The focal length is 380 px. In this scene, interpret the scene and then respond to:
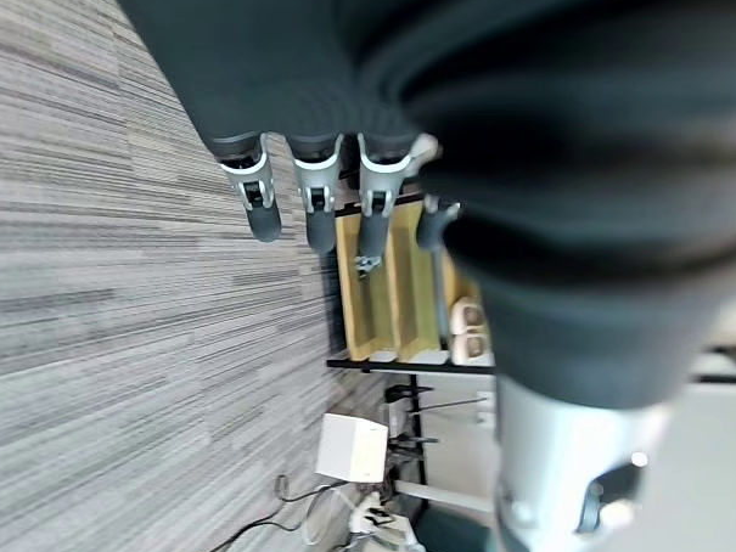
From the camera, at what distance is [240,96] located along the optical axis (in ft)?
0.263

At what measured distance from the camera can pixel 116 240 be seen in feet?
2.417

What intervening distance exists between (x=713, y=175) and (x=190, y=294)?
3.094 feet

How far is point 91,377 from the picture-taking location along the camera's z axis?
0.678 meters

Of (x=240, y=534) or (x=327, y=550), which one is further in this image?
(x=327, y=550)

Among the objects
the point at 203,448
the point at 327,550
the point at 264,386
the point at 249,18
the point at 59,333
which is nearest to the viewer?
the point at 249,18

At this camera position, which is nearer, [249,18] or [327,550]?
[249,18]

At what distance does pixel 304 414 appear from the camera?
1237 millimetres

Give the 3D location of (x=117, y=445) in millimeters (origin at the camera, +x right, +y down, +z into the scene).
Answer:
(-466, 317, 706)

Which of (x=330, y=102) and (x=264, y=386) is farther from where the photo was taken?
(x=264, y=386)

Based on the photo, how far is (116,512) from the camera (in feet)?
2.272

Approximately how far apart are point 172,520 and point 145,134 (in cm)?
80.8

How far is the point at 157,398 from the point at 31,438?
0.215m

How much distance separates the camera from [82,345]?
0.669 metres

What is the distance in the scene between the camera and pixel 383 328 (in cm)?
148.2

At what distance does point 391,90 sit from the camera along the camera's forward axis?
0.067 meters

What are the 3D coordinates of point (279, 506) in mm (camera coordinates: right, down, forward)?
(-262, 684, 1097)

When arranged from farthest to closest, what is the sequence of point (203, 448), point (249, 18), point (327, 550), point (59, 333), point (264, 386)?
point (327, 550)
point (264, 386)
point (203, 448)
point (59, 333)
point (249, 18)

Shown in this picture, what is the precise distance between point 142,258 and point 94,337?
176mm

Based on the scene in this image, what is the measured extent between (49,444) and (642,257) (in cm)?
83.2

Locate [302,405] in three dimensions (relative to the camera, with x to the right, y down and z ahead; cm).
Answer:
(-21.3, 42.6, 122.6)

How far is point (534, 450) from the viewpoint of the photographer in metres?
0.065

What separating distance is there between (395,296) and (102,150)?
85.7 cm
